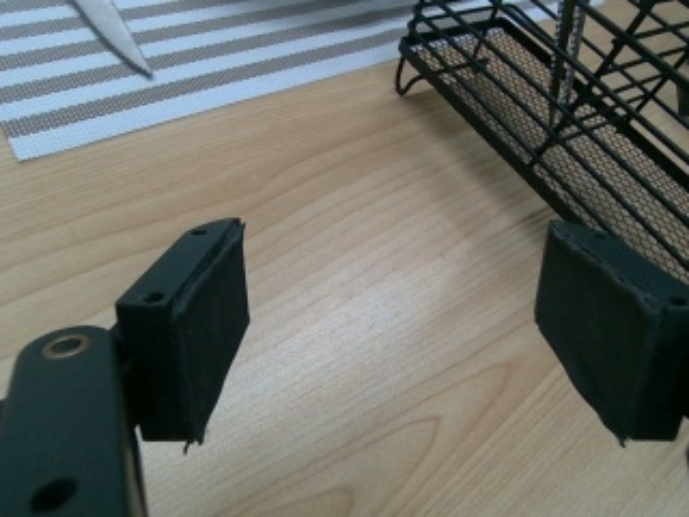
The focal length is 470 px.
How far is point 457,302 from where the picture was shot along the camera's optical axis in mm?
195

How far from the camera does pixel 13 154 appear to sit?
200 millimetres

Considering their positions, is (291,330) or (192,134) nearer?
(291,330)

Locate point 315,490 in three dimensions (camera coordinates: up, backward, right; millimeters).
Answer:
(-74, -149, -9)

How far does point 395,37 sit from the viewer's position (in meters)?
0.30

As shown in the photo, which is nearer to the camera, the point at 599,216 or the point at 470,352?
the point at 470,352

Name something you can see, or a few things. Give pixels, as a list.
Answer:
- basket (651, 184)

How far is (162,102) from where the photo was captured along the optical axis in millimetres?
231

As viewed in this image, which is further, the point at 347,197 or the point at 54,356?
the point at 347,197

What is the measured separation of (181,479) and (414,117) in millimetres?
204

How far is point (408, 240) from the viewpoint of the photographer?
20.9 cm

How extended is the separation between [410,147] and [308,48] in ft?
0.30

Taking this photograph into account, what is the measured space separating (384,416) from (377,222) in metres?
0.09

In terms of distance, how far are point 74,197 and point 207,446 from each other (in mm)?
115

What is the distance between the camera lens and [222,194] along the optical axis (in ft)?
0.68

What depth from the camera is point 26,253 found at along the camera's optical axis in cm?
17.7

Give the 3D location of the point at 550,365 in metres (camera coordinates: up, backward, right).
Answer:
(-0.043, -0.185, 0.083)

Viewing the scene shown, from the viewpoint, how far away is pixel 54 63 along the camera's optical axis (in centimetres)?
23.3
